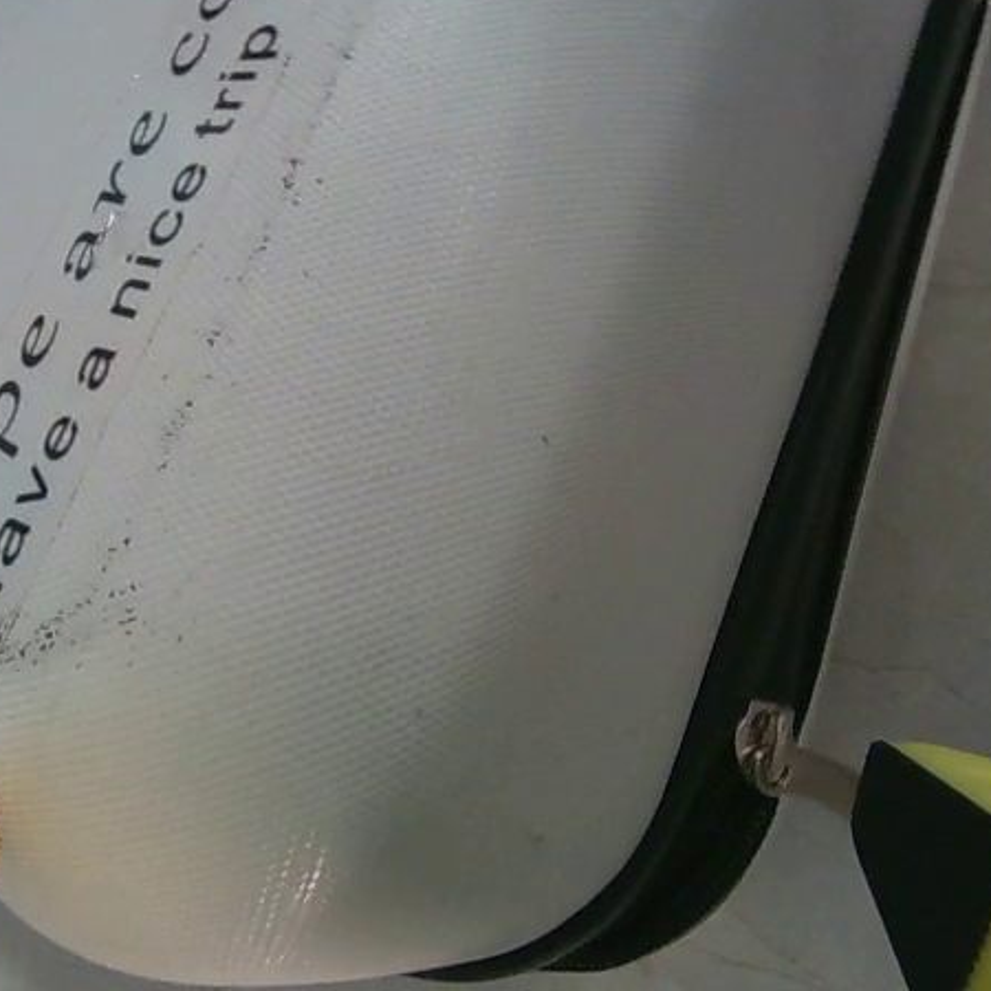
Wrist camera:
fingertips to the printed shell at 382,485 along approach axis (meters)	0.01
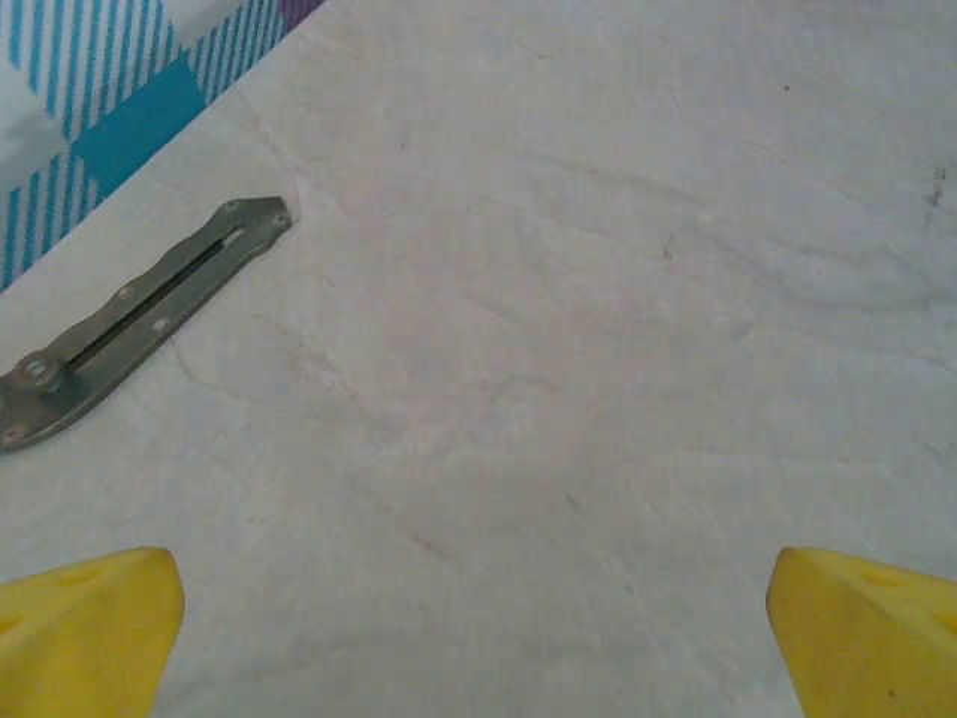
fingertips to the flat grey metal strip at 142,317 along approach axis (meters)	0.12
